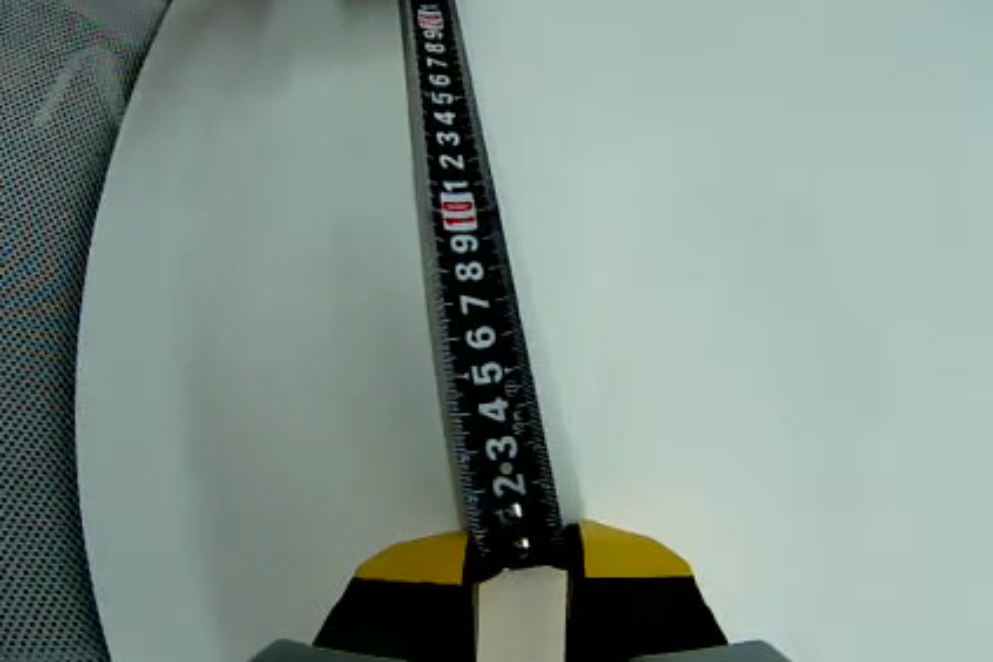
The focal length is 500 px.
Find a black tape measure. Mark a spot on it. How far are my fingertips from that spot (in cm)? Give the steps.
Where the fingertips would meet: at (538, 508), depth: about 12.5 cm
Black tape measure: at (496, 430), depth: about 11.6 cm
Ahead = object depth - fingertip depth = 11.6 - 12.5 = -0.9 cm
Right of the fingertips: about -1.1 cm
Down from the fingertips: about -2.6 cm
Distance = sqrt(ahead^2 + right^2 + down^2) = sqrt((-0.9)^2 + (-1.1)^2 + (-2.6)^2) = 3.0 cm
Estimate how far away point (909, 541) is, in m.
0.11
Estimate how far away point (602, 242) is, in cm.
15.5
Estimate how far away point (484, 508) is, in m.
0.11
